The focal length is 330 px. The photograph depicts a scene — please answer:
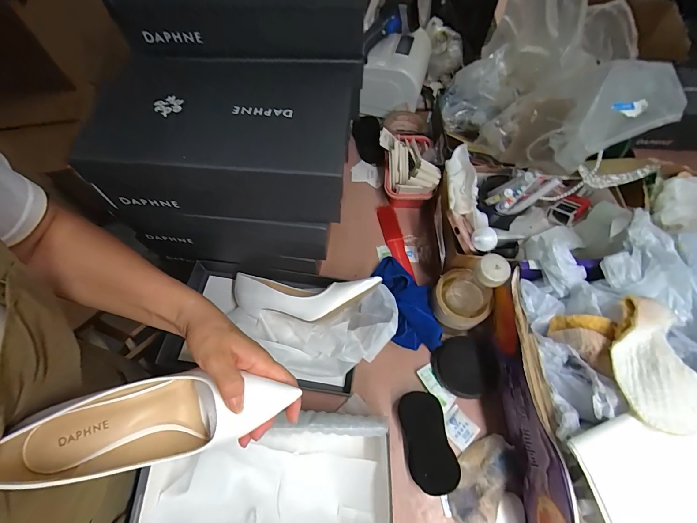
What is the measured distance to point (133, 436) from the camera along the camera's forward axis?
0.310m

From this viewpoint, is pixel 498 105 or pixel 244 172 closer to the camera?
pixel 244 172

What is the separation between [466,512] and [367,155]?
64.8cm

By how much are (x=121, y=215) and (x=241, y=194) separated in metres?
0.197

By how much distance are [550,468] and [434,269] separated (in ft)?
1.095

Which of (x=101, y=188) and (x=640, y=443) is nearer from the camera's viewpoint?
(x=640, y=443)

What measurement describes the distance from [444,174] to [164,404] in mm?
532

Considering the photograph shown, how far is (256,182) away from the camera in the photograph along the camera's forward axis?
37.0cm

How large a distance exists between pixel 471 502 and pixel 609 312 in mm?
303

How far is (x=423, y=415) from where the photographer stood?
0.488 meters

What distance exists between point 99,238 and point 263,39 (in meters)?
0.324

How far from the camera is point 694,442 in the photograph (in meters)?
0.330

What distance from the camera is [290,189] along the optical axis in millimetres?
381

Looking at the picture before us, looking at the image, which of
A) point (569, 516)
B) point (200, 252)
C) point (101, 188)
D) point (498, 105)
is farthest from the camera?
point (498, 105)

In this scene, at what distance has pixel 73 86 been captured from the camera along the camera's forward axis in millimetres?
1225

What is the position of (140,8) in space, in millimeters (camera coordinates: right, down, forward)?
(-245, -299, 386)

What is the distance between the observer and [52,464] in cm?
28.7

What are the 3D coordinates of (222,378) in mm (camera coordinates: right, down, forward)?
(-112, 104, 291)

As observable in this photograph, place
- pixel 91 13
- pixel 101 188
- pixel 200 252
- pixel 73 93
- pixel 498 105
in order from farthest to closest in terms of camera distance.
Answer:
pixel 73 93 → pixel 91 13 → pixel 498 105 → pixel 200 252 → pixel 101 188

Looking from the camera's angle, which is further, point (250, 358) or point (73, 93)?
point (73, 93)

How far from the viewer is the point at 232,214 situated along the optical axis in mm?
430

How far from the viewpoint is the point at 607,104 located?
40.5 cm

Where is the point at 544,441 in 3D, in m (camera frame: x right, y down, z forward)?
(0.226, 0.208, 0.378)
